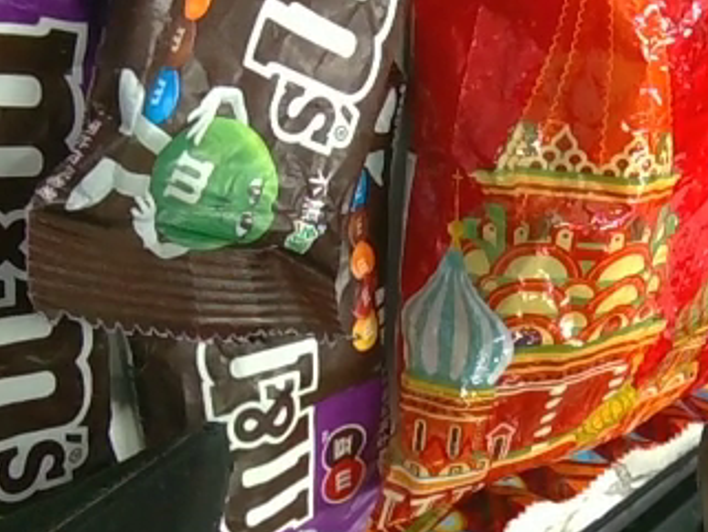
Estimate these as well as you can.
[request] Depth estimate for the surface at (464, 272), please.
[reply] 17.0 centimeters
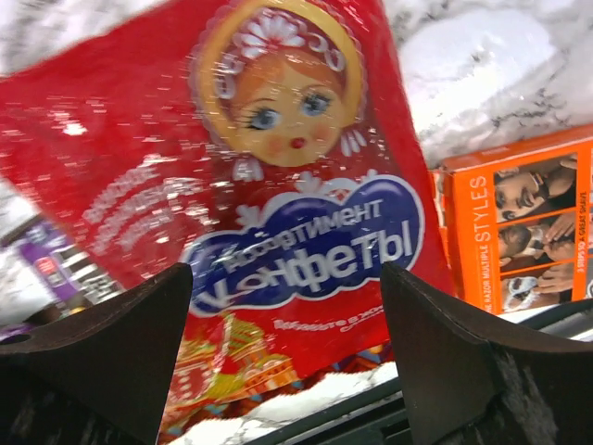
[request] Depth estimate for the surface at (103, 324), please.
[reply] 8.5 centimeters
